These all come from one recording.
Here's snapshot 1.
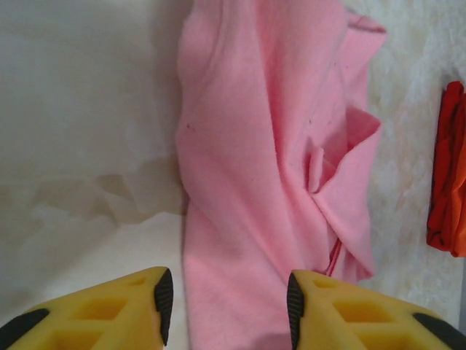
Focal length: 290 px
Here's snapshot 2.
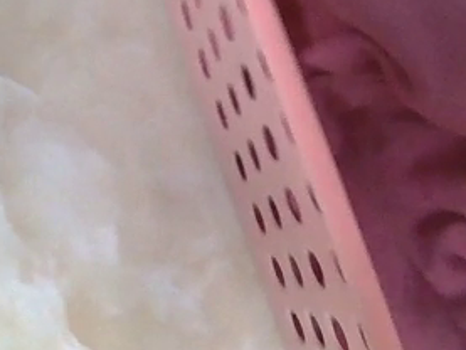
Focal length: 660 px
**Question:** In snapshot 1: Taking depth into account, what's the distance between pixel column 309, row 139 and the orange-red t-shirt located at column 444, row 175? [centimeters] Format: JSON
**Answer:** {"answer_cm": 29.6}

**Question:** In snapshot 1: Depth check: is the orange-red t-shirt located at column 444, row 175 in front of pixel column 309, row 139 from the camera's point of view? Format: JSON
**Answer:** {"answer": false}

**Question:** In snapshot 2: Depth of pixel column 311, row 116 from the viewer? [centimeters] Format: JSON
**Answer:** {"answer_cm": 12.1}

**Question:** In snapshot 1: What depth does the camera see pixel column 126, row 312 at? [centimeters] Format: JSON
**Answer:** {"answer_cm": 6.3}

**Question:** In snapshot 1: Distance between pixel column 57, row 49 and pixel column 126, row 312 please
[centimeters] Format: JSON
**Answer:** {"answer_cm": 8.8}

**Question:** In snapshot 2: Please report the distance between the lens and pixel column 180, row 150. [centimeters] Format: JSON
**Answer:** {"answer_cm": 19.9}

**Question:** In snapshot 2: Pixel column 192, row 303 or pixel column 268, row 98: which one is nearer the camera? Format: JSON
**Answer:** {"answer": "pixel column 268, row 98"}

